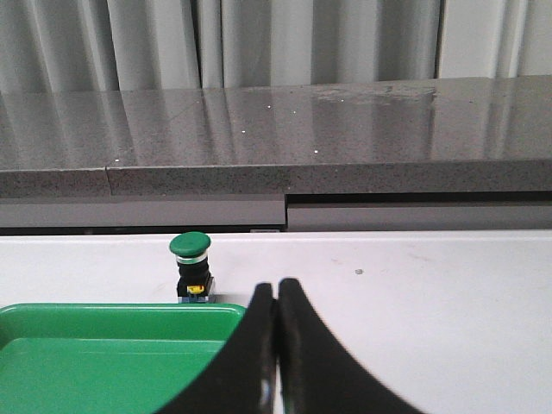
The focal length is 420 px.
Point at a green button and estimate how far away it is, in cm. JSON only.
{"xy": [192, 243], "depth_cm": 39.6}
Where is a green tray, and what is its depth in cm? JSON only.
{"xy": [73, 358], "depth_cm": 37.2}
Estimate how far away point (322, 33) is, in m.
0.943
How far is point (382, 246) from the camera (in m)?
0.520
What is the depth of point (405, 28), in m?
0.986
